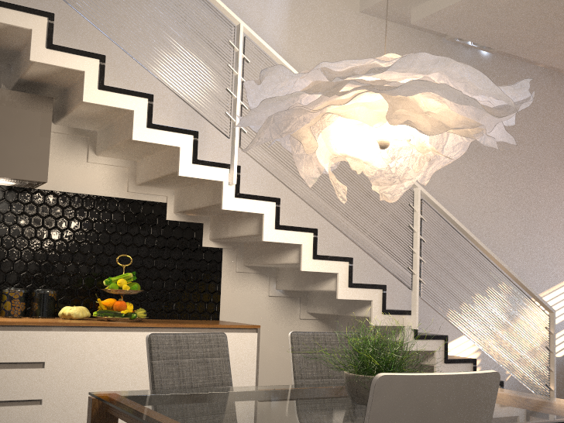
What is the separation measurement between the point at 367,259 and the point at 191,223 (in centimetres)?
166

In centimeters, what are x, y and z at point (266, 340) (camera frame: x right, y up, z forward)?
(-12, -99, 523)

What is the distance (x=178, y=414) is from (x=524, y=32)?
5.10m

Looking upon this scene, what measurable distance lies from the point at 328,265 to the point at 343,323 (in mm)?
1132

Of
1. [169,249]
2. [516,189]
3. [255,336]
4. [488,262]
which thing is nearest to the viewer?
[255,336]

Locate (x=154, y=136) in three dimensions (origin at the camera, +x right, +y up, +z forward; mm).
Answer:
(-733, 429, 3925)

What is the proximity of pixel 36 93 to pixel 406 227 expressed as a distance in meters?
2.64

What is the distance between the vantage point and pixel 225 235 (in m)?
4.80

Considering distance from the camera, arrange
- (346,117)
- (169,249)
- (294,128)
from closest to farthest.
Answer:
(346,117), (294,128), (169,249)

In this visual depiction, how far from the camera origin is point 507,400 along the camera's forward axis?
276 centimetres

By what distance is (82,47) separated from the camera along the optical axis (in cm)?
466

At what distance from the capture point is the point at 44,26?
3640mm

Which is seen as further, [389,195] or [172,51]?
[172,51]

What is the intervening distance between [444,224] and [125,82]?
2.49m

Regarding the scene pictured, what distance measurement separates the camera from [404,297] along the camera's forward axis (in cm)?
601

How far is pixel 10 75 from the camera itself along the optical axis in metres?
4.36

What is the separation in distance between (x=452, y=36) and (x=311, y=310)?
9.04ft

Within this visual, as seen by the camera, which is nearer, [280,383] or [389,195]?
[389,195]

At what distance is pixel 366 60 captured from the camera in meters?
2.35

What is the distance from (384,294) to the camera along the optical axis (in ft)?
15.5

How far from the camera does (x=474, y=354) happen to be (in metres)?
6.40

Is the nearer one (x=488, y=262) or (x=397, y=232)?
(x=397, y=232)

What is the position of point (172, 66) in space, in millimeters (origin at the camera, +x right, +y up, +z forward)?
(-635, 840, 3965)
